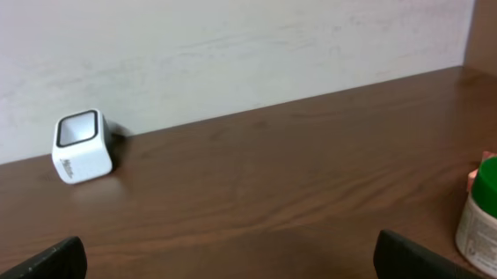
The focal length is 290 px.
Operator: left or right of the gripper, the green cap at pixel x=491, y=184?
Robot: right
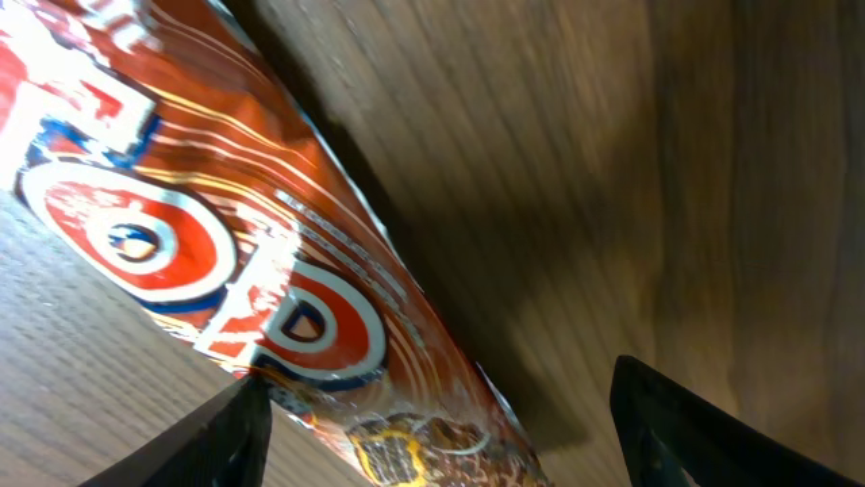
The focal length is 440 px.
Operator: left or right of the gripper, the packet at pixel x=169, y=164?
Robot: left
